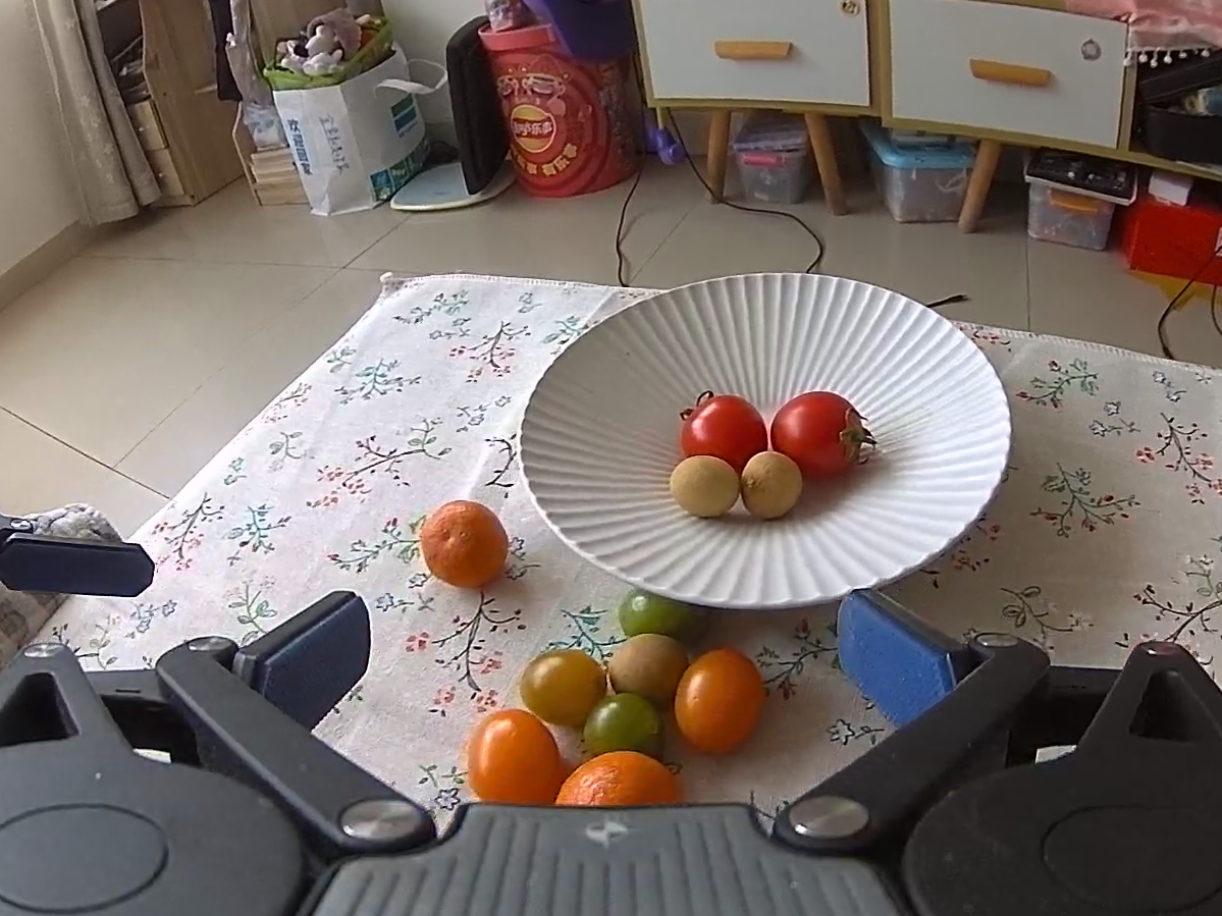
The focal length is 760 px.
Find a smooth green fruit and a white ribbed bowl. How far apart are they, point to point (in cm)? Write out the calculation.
Smooth green fruit: at (623, 724), depth ≈ 23.2 cm
White ribbed bowl: at (600, 425), depth ≈ 34.0 cm
Gap across the image ≈ 9.6 cm
Depth gap = 34.0 − 23.2 = 10.8 cm
Total distance = √(gap across the image² + depth gap²) = √(9.6² + 10.8²) = 14.4 cm
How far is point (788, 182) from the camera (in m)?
1.199
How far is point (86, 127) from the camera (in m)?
1.646
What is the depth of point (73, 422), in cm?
112.1
